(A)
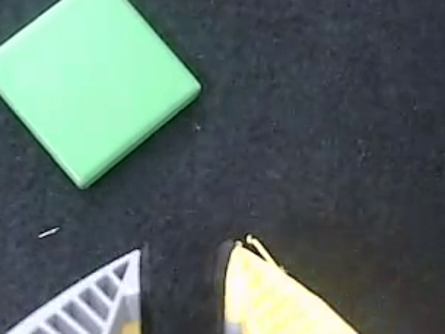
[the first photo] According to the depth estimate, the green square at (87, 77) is 139 millimetres from the camera.
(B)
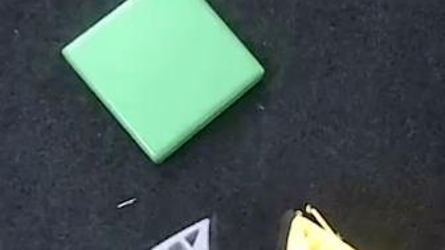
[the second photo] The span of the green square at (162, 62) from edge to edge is 34 millimetres.
